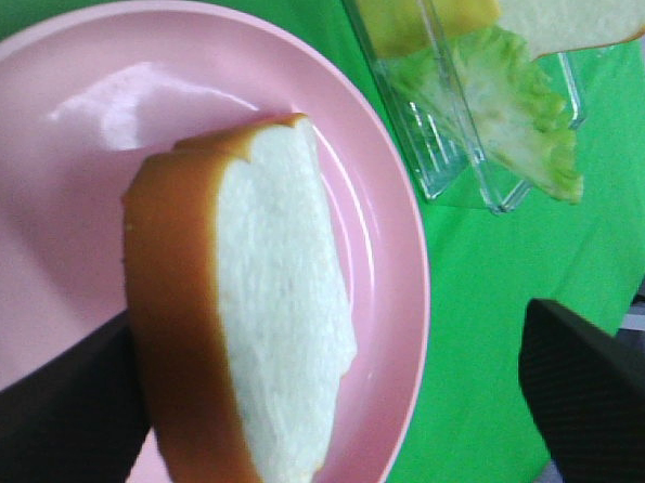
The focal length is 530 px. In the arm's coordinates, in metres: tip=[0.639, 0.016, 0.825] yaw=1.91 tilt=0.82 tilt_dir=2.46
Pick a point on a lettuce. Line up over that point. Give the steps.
Lettuce: pixel (519, 115)
Spot straight below the gripper: (155, 291)
Gap right in the picture ≈ 0.127 m
Gap up in the picture ≈ 0.072 m
Picture right, in the arm's axes = (cos(yaw), sin(yaw)) = (cos(1.91), sin(1.91)) = (-0.333, 0.943)
Picture up, in the arm's axes = (-sin(yaw), cos(yaw)) = (-0.943, -0.333)
Move = gap right × picture right + gap up × picture up = 0.127 × (-0.333, 0.943) + 0.072 × (-0.943, -0.333) = (-0.110, 0.096) m
Target = tip + move = (0.639, 0.016) + (-0.110, 0.096) = (0.529, 0.112) m
Distance to move = √((-0.110)² + 0.096²) = 0.146 m
Lined up to begin with (within 0.02 m)? 0.146 ≥ 0.02, so no
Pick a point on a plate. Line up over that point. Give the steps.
Plate: pixel (105, 82)
Spot straight below the gripper: (155, 291)
Gap right in the picture ≈ -0.021 m
Gap up in the picture ≈ 0.069 m
Picture right, in the arm's axes = (cos(yaw), sin(yaw)) = (cos(1.91), sin(1.91)) = (-0.333, 0.943)
Picture up, in the arm's axes = (-sin(yaw), cos(yaw)) = (-0.943, -0.333)
Move = gap right × picture right + gap up × picture up = -0.021 × (-0.333, 0.943) + 0.069 × (-0.943, -0.333) = (-0.058, -0.043) m
Target = tip + move = (0.639, 0.016) + (-0.058, -0.043) = (0.581, -0.027) m
Distance to move = √((-0.058)² + (-0.043)²) = 0.072 m
Lined up to begin with (within 0.02 m)? 0.072 ≥ 0.02, so no
